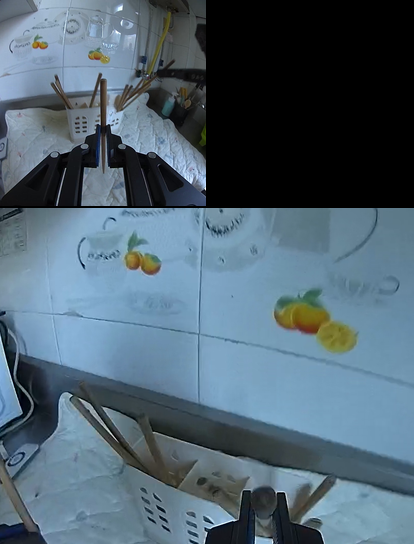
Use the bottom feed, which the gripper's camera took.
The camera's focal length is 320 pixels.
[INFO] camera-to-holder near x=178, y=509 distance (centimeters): 30.1
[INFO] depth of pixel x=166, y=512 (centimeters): 31.8
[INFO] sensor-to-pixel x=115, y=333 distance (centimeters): 49.5
